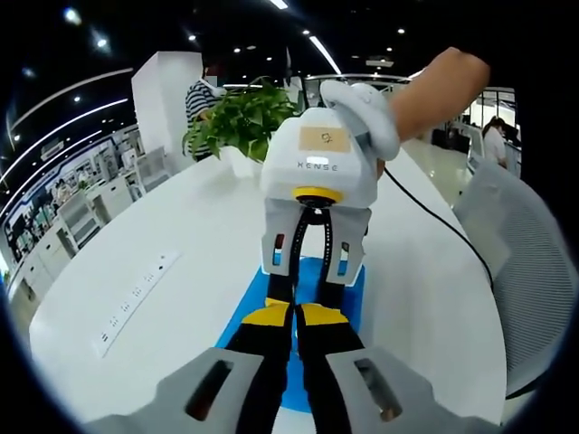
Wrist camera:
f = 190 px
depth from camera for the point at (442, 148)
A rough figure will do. 149 inches
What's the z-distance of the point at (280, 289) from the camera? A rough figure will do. 6 inches
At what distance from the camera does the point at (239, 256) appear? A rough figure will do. 13 inches
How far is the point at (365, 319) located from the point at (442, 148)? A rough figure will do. 225 inches
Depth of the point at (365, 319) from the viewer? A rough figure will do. 8 inches
